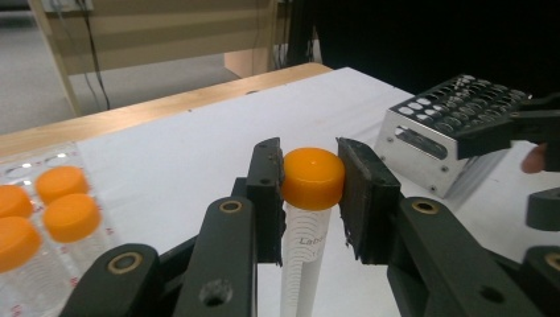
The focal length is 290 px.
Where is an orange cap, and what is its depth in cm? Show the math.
Location: (20, 238)
Opposite edges: (20, 217), (20, 266)
Size in pixels = 266 − 217 = 49 px
Actual size ≈ 2.0 cm
Distance = focal length × actual size / size in pixels = 290 × 2.0 / 49 = 11.8 cm
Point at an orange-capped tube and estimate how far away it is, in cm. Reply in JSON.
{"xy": [305, 223], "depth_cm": 9.9}
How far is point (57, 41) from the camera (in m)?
1.200
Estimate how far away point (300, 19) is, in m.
1.460
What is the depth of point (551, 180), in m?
0.382
